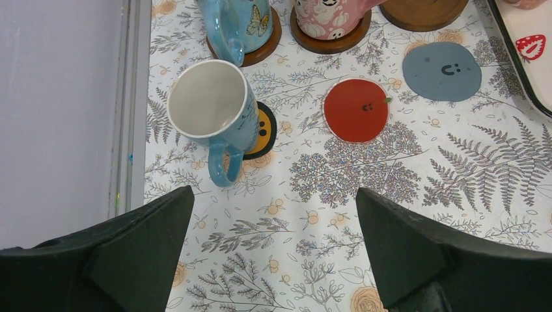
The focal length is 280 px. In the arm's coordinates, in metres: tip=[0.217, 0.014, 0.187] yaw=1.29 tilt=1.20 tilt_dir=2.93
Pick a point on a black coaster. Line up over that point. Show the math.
Black coaster: pixel (267, 119)
Spot straight below the gripper: (303, 224)
Gap right in the image ≈ -0.043 m
Gap up in the image ≈ 0.131 m
Image right, in the arm's axes = (cos(yaw), sin(yaw)) = (cos(1.29), sin(1.29)) = (0.277, 0.961)
Image up, in the arm's axes = (-sin(yaw), cos(yaw)) = (-0.961, 0.277)
Move = gap right × image right + gap up × image up = -0.043 × (0.277, 0.961) + 0.131 × (-0.961, 0.277) = (-0.138, -0.005) m
Target = tip + move = (0.217, 0.014) + (-0.138, -0.005) = (0.079, 0.009) m
Length of the move = √((-0.138)² + (-0.005)²) = 0.138 m
Lined up before moving (within 0.02 m)? 0.138 ≥ 0.02, so no
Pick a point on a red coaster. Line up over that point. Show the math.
Red coaster: pixel (357, 101)
Spot straight below the gripper: (303, 224)
Gap right in the image ≈ 0.072 m
Gap up in the image ≈ 0.148 m
Image right, in the arm's axes = (cos(yaw), sin(yaw)) = (cos(1.29), sin(1.29)) = (0.277, 0.961)
Image up, in the arm's axes = (-sin(yaw), cos(yaw)) = (-0.961, 0.277)
Move = gap right × image right + gap up × image up = 0.072 × (0.277, 0.961) + 0.148 × (-0.961, 0.277) = (-0.122, 0.110) m
Target = tip + move = (0.217, 0.014) + (-0.122, 0.110) = (0.095, 0.124) m
Length of the move = √((-0.122)² + 0.110²) = 0.164 m
Lined up before moving (within 0.02 m)? 0.164 ≥ 0.02, so no
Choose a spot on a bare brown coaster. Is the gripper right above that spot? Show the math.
Bare brown coaster: pixel (416, 15)
Spot straight below the gripper: (303, 224)
Gap right in the image ≈ 0.155 m
Gap up in the image ≈ 0.259 m
Image right, in the arm's axes = (cos(yaw), sin(yaw)) = (cos(1.29), sin(1.29)) = (0.277, 0.961)
Image up, in the arm's axes = (-sin(yaw), cos(yaw)) = (-0.961, 0.277)
Move = gap right × image right + gap up × image up = 0.155 × (0.277, 0.961) + 0.259 × (-0.961, 0.277) = (-0.206, 0.221) m
Target = tip + move = (0.217, 0.014) + (-0.206, 0.221) = (0.011, 0.235) m
Length of the move = √((-0.206)² + 0.221²) = 0.302 m
Lined up (within 0.02 m)? 0.302 ≥ 0.02, so no
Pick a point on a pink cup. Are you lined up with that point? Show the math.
Pink cup: pixel (328, 17)
Spot straight below the gripper: (303, 224)
Gap right in the image ≈ 0.041 m
Gap up in the image ≈ 0.230 m
Image right, in the arm's axes = (cos(yaw), sin(yaw)) = (cos(1.29), sin(1.29)) = (0.277, 0.961)
Image up, in the arm's axes = (-sin(yaw), cos(yaw)) = (-0.961, 0.277)
Move = gap right × image right + gap up × image up = 0.041 × (0.277, 0.961) + 0.230 × (-0.961, 0.277) = (-0.210, 0.103) m
Target = tip + move = (0.217, 0.014) + (-0.210, 0.103) = (0.007, 0.117) m
Length of the move = √((-0.210)² + 0.103²) = 0.234 m
Lined up (within 0.02 m)? 0.234 ≥ 0.02, so no
